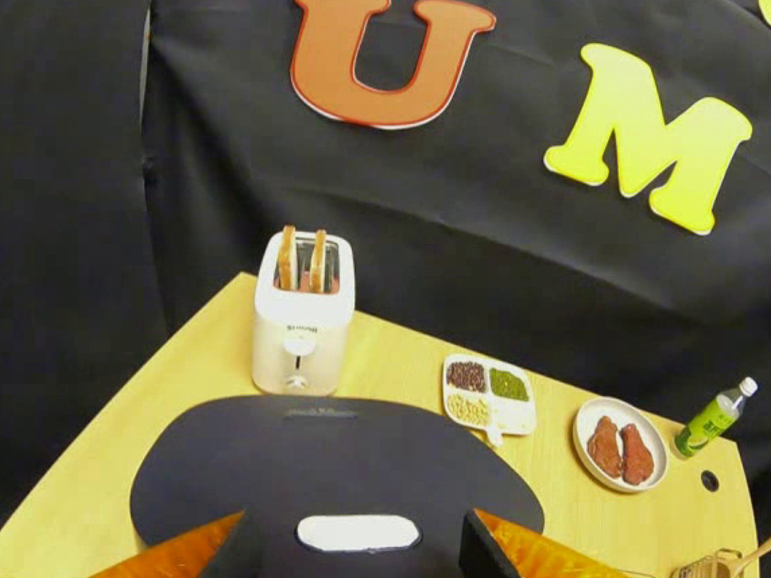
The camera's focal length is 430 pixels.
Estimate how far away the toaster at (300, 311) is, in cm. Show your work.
True size ≈ 10.8 cm
Opposite edges: (254, 307), (352, 316)
Size in pixels = √((352 − 254)² + (316 − 307)²) = 98 px
Distance = focal length × true size ÷ size in pixels = 430 × 10.8 ÷ 98 = 47.4 cm
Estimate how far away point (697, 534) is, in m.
0.46
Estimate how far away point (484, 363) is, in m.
0.68
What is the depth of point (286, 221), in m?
0.72
